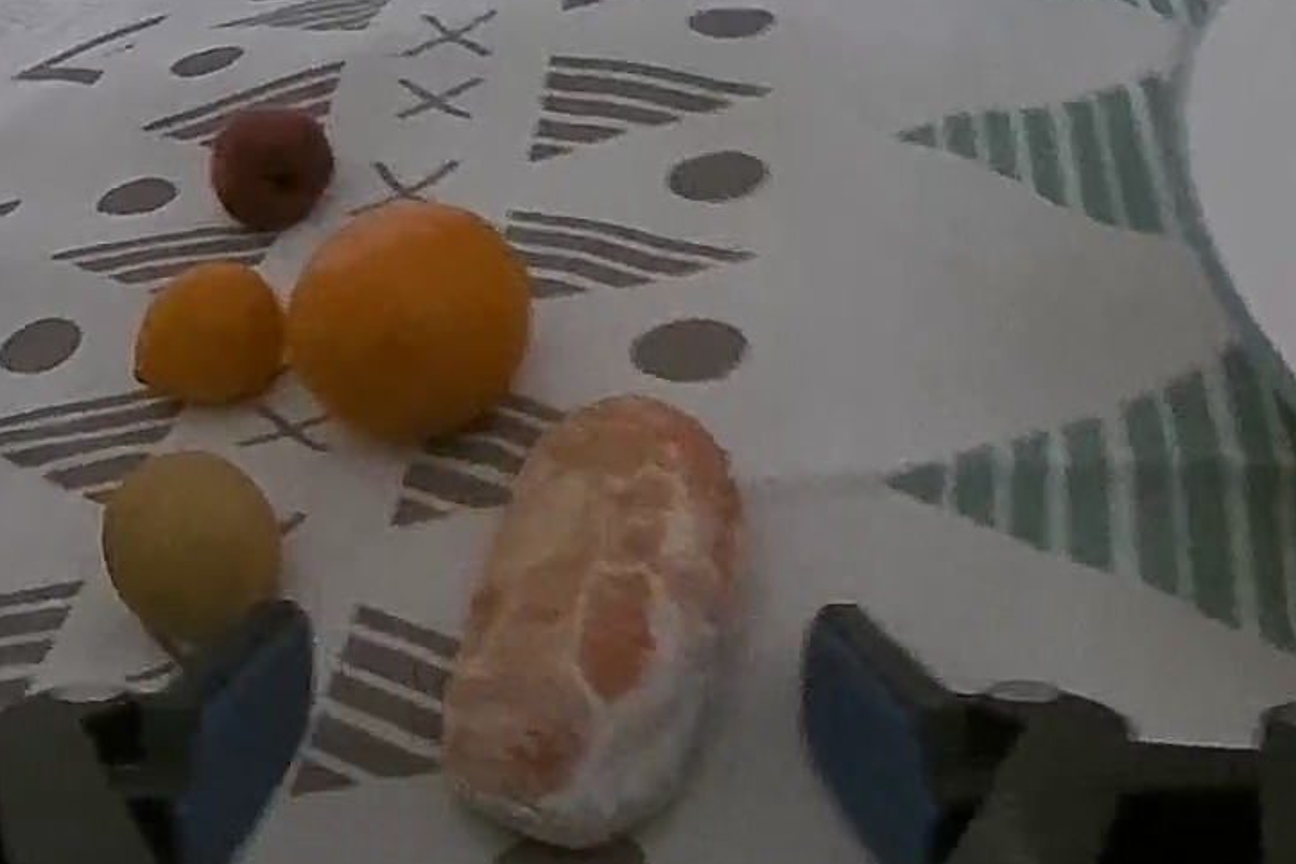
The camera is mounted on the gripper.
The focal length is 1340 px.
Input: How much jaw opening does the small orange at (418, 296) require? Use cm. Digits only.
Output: 3.8
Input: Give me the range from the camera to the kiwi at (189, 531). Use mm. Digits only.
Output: 181
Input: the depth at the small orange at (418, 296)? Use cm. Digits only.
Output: 20.0
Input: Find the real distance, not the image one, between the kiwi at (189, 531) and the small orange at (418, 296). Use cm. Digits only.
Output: 4.9
